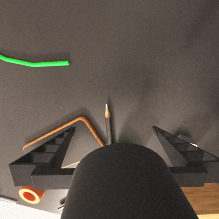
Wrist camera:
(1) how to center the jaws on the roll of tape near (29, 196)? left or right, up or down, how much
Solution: 0.193 meters left, then 0.228 meters down
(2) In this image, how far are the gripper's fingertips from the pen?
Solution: 0.046 meters
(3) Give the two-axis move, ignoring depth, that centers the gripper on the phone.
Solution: 0.058 meters left, then 0.059 meters down
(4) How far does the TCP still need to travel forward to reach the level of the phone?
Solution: 0.056 meters
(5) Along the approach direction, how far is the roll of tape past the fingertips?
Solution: 0.095 meters
